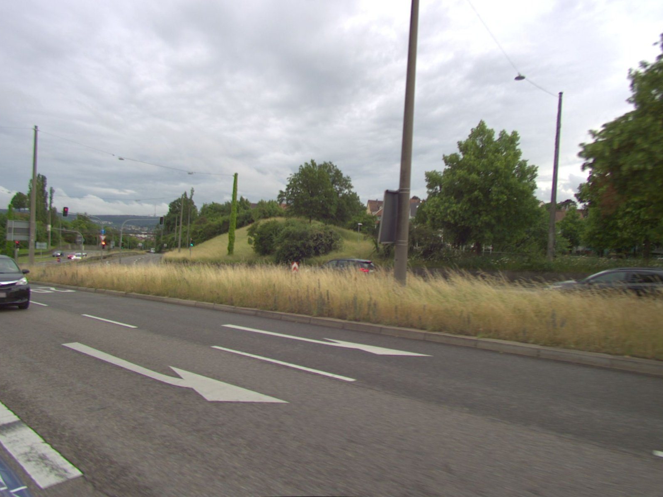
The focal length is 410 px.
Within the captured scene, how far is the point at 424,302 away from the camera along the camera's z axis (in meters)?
9.68

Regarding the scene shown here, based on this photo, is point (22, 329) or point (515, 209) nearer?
point (22, 329)

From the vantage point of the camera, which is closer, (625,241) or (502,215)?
(625,241)

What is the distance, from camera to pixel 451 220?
29.0 m

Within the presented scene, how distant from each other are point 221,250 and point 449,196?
34726 millimetres

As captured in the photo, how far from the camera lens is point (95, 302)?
1344 centimetres

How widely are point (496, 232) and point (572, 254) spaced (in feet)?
15.8

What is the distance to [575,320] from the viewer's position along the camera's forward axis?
7.79 meters

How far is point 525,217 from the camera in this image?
2972 centimetres

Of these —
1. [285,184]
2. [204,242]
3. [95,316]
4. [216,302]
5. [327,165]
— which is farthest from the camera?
[204,242]

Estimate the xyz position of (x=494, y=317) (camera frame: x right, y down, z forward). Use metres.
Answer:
(3.23, 1.34, 8.38)

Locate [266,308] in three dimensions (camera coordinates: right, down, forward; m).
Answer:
(-1.78, 1.59, 11.24)

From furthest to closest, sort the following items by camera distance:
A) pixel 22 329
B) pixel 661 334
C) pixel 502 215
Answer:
pixel 502 215
pixel 22 329
pixel 661 334

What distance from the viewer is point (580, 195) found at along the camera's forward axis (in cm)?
2905

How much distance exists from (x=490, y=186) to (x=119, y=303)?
25.2m

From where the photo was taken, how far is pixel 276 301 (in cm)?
1133

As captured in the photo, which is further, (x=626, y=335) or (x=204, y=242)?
(x=204, y=242)

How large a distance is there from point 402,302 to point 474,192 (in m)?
21.2

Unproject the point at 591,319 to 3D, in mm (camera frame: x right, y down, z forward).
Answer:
(4697, 1236, 7697)

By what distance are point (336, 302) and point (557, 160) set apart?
82.2ft

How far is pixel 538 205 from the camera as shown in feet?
96.8

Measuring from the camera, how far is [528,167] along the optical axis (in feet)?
99.2

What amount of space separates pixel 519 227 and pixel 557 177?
4.06 meters
